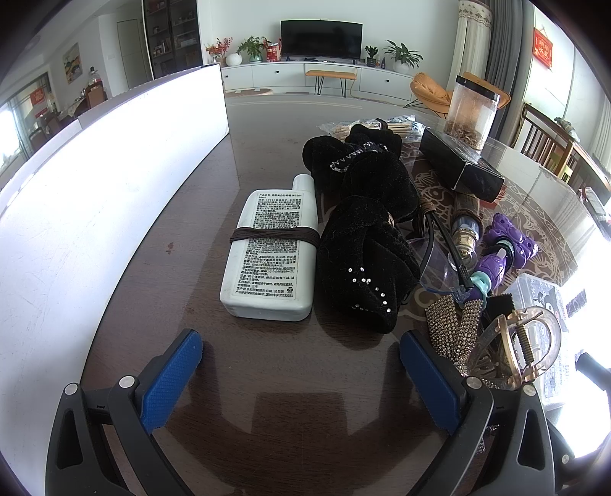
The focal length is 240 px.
closest between the spot at (298, 450) and the spot at (146, 383):
The spot at (146, 383)
true distance the spot at (265, 368) to the spot at (146, 383):
66 mm
straight-line distance the spot at (298, 450) to the spot at (354, 247):
104 mm
distance from camera to the spot at (354, 247):
106 mm
